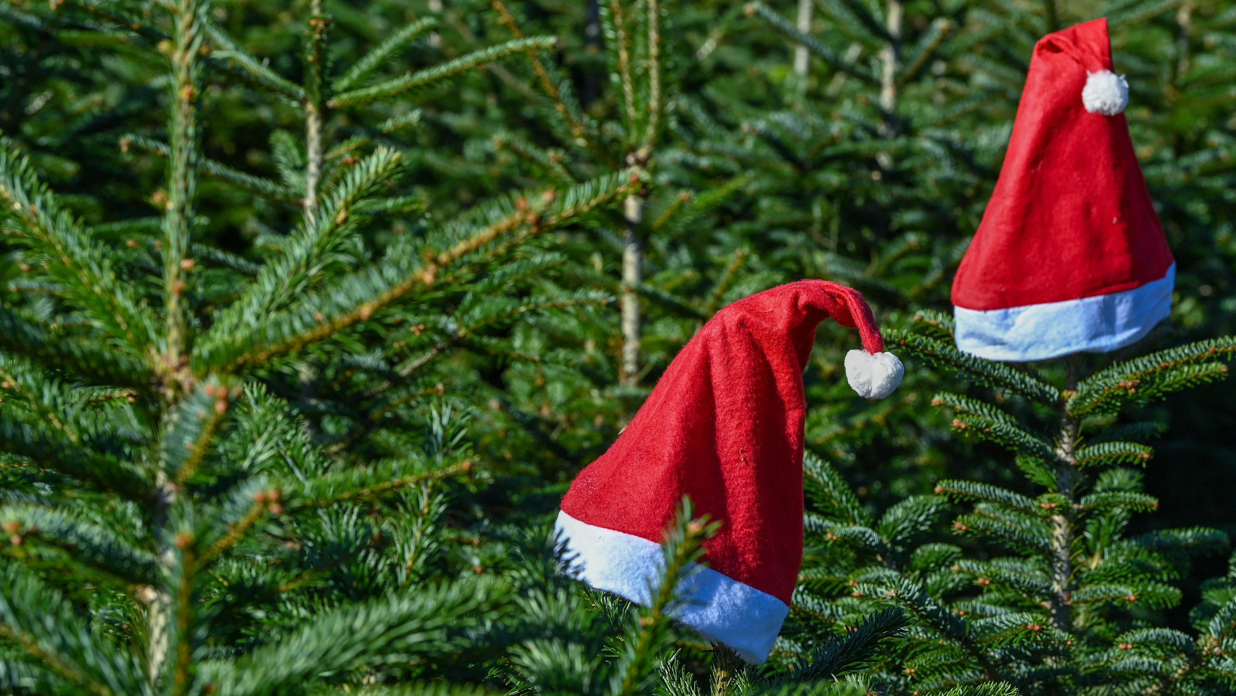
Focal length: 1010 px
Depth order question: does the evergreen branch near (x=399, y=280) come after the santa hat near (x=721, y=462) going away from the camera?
no

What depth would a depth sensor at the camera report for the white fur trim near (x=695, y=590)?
40.5 inches

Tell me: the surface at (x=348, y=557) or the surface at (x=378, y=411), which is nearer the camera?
the surface at (x=348, y=557)

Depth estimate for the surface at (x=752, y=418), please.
44.0 inches

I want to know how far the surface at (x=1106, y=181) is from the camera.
54.2 inches

